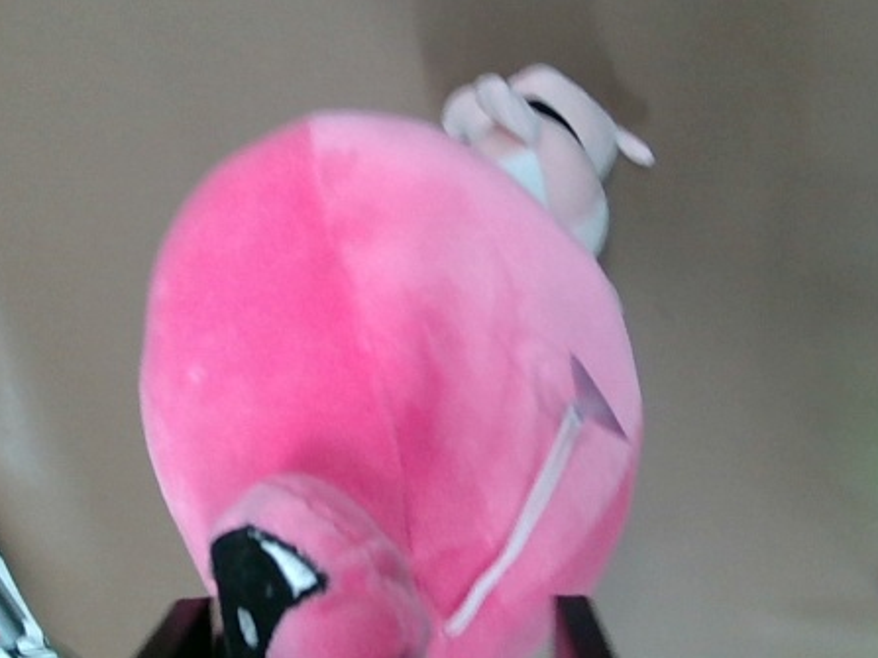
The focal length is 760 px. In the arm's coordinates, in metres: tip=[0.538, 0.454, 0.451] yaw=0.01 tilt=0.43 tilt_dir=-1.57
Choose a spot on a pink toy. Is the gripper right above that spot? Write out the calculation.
Pink toy: pixel (391, 401)
Where the gripper would land: (412, 102)
Gap right in the picture ≈ 0.004 m
Gap up in the picture ≈ 0.052 m, ignoring height (the point only appears below the landing spot because of the viewpoint)
Picture right, in the arm's axes = (cos(yaw), sin(yaw)) = (cos(0.01), sin(0.01)) = (1.000, 0.010)
Picture up, in the arm's axes = (-sin(yaw), cos(yaw)) = (-0.010, 1.000)
Move = gap right · picture right + gap up · picture up = 0.004 · (1.000, 0.010) + 0.052 · (-0.010, 1.000) = (0.003, 0.052) m
Goal = tip + move = (0.538, 0.454) + (0.003, 0.052) = (0.541, 0.506) m
Length of the move = √(0.003² + 0.052²) = 0.052 m
Lined up (within 0.02 m)? 0.052 ≥ 0.02, so no
